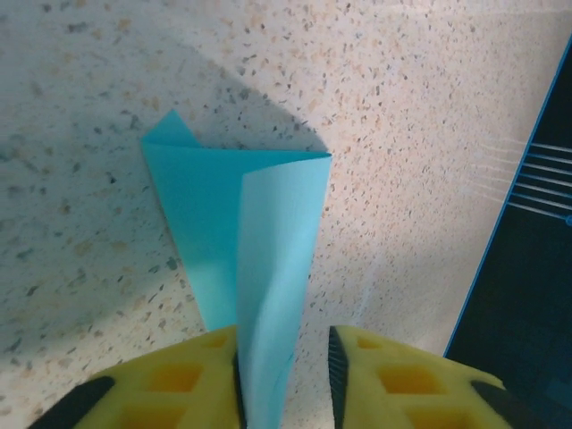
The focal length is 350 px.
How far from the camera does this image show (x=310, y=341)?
7.88 inches

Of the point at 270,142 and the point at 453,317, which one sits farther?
the point at 453,317

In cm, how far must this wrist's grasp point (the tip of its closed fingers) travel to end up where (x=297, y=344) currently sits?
10.3

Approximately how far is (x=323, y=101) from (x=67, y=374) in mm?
125

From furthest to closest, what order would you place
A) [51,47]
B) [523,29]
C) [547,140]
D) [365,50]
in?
[547,140]
[523,29]
[365,50]
[51,47]

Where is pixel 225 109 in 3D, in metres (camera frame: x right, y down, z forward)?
(-0.018, -0.032, 0.107)

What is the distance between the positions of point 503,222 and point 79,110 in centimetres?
70.5

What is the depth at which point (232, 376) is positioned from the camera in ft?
0.227

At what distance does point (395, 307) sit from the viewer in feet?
0.984

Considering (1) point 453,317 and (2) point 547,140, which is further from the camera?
(2) point 547,140

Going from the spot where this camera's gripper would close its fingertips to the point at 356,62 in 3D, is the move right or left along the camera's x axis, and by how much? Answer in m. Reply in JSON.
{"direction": "right", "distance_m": 0.029}

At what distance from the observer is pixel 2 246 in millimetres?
75

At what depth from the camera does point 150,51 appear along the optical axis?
8.5 cm

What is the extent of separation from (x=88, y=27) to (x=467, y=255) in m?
0.496

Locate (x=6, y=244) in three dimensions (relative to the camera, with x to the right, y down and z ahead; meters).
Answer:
(-0.061, 0.007, 0.075)

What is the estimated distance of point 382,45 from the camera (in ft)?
0.520

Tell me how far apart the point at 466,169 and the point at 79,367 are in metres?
0.338

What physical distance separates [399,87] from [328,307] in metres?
0.128

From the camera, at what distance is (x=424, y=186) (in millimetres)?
259

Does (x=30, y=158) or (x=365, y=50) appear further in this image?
(x=365, y=50)

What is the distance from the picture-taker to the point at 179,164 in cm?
9.9

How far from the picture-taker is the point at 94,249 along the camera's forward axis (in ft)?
0.296

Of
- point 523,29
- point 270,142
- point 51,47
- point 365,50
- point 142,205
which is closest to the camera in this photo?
point 51,47

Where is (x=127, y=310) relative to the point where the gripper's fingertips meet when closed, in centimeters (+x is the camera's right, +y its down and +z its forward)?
(-4.9, -0.5, 1.0)

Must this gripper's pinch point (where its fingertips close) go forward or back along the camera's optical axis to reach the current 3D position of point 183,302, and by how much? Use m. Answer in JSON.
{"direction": "forward", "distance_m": 0.026}

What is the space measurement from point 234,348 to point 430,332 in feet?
1.429

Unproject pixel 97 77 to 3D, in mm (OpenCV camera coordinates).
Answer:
(-43, -31, 78)
